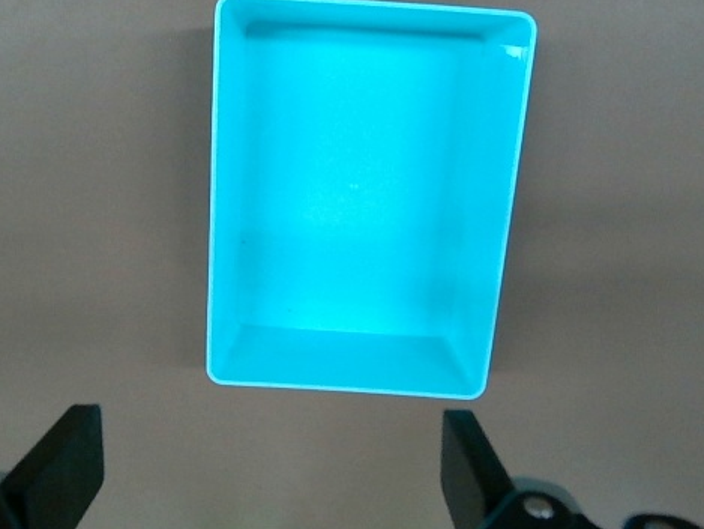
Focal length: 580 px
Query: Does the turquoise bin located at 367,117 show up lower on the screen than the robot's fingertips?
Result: No.
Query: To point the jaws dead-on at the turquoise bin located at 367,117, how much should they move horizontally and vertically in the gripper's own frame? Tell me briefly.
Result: 6.1 cm right and 10.0 cm up.
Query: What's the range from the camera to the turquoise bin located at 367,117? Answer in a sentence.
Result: I'd say 53.4 cm.
